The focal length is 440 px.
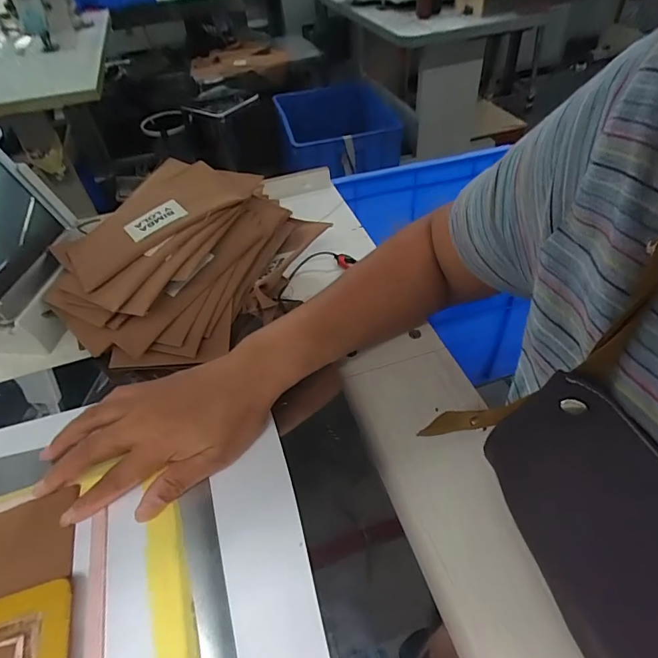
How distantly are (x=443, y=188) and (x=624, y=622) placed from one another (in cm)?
70.7

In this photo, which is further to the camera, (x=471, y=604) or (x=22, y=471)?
(x=22, y=471)

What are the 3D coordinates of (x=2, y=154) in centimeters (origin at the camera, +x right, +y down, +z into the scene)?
(-33.6, -17.9, 45.9)

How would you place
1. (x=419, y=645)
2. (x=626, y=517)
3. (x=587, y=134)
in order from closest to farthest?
(x=587, y=134) < (x=626, y=517) < (x=419, y=645)

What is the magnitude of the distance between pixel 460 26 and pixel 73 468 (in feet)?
6.602

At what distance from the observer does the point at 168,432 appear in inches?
12.32

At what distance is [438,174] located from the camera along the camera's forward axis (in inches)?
30.99

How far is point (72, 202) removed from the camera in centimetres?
177.9

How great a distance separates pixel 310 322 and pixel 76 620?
246 mm

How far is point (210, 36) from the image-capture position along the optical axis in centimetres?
226.4

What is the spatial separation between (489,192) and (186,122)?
7.692 feet

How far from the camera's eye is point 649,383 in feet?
0.627

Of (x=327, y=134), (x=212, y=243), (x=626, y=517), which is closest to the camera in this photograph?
(x=626, y=517)

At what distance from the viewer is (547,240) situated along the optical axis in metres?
0.248

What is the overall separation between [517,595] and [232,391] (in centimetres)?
23.6

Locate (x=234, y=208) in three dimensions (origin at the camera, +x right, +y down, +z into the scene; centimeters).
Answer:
(-9.7, -12.5, 45.5)

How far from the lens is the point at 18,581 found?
11.56 inches

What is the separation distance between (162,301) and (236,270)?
78mm

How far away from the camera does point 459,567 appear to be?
11.51 inches

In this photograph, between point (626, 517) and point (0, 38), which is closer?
point (626, 517)

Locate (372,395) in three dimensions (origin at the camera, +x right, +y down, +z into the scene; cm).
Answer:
(3.9, 5.9, 39.1)

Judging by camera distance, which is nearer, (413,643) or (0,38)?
(413,643)

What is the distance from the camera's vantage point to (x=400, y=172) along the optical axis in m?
0.768
